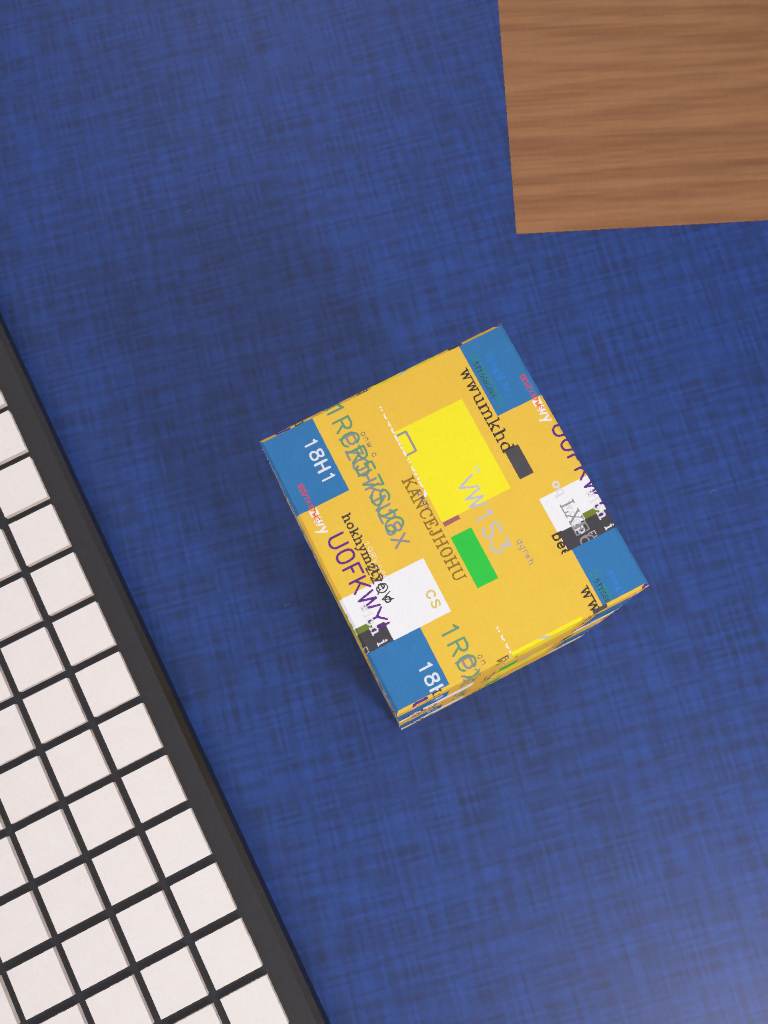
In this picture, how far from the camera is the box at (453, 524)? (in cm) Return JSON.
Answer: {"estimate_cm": 28.3}
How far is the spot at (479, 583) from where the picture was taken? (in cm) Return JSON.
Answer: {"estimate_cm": 28.0}
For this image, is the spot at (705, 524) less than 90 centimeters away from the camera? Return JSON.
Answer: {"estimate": true}
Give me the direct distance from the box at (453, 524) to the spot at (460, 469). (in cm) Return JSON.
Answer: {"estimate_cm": 1.4}
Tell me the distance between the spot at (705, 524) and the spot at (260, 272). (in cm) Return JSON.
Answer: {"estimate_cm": 18.7}
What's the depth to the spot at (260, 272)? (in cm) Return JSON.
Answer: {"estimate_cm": 42.9}
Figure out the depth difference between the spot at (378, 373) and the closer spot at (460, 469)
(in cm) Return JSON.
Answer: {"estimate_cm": 13.4}
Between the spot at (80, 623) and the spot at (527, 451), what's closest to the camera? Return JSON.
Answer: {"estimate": "spot at (527, 451)"}
